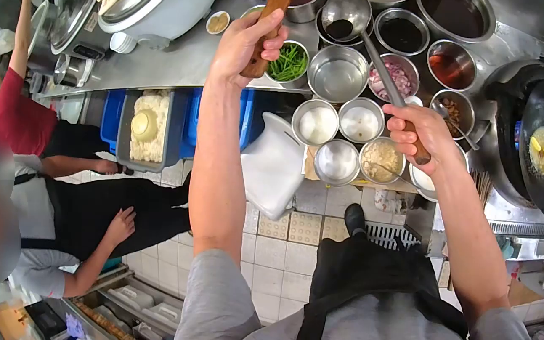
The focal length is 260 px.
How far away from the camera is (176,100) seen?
0.98m

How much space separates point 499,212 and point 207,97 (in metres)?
0.94

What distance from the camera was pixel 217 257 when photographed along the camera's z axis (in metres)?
0.35

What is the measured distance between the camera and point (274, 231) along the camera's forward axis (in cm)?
154.7

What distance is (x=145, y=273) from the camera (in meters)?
1.78

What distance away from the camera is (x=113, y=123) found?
137.1 centimetres

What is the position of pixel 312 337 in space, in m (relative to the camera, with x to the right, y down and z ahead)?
(0.038, 0.192, 0.250)

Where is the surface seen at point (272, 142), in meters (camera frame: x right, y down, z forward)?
(0.002, -0.113, 1.081)

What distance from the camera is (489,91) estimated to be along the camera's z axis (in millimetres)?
576

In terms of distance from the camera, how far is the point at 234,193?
1.351ft

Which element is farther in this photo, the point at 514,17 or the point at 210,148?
the point at 514,17

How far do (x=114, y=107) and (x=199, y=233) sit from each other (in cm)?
138.1

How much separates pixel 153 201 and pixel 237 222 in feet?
3.12

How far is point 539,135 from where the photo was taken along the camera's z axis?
0.50 metres

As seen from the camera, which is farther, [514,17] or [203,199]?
[514,17]

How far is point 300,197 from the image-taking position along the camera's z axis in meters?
1.52

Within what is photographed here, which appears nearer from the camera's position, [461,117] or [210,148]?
[210,148]

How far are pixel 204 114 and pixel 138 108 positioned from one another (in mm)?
943

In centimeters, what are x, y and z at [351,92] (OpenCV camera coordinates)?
(21.8, -22.0, 68.4)

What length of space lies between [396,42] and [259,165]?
2.300 feet

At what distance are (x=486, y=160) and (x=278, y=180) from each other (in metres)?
0.79
